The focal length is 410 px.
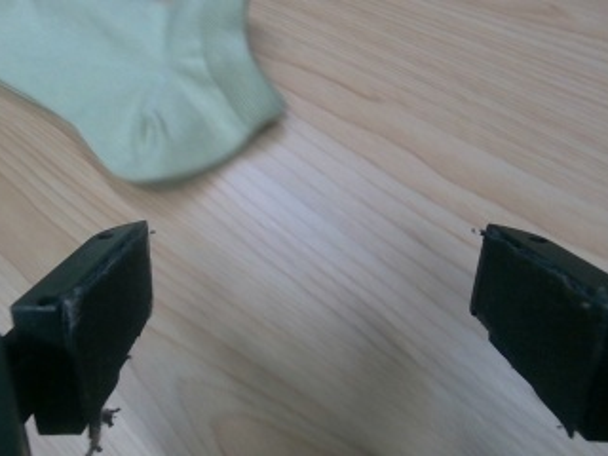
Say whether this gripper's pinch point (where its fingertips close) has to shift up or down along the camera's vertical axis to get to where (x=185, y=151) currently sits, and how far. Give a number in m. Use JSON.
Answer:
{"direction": "up", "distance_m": 0.037}

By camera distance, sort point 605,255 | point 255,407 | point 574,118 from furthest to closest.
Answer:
point 574,118, point 605,255, point 255,407

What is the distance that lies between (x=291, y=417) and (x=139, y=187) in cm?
9.7

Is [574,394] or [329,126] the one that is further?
[329,126]

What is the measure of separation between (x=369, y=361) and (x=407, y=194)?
0.061m

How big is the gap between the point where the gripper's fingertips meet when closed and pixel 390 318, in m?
0.037

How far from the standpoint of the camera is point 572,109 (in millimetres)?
170

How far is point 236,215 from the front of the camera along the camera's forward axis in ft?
0.479

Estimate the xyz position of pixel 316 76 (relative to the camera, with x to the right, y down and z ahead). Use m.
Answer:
(0.005, -0.065, 0.178)

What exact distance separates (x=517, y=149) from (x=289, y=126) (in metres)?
0.086

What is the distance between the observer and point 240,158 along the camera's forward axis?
0.158m

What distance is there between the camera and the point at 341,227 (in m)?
0.144

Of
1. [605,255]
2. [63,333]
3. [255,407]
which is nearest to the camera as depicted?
[63,333]

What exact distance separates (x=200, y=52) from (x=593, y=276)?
15.0 centimetres

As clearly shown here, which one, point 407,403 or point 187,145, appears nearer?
point 407,403

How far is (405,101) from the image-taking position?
0.564 ft

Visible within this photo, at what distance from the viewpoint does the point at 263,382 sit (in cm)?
12.0

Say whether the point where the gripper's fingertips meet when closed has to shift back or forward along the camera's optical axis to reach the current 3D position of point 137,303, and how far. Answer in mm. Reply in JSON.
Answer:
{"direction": "back", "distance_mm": 27}

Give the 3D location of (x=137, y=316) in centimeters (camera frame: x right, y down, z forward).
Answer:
(-3.6, 1.9, 8.6)

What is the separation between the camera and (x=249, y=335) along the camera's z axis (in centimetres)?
12.7

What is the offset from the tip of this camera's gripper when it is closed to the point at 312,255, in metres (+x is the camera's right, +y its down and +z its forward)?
(0.003, 0.001, 0.026)

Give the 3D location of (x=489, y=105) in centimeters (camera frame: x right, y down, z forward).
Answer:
(7.4, -4.9, 17.1)

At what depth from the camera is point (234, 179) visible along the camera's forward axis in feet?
0.503

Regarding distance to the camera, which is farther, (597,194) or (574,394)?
(597,194)

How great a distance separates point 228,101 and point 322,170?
45 millimetres

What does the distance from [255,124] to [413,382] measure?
0.339 ft

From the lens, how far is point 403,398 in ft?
0.392
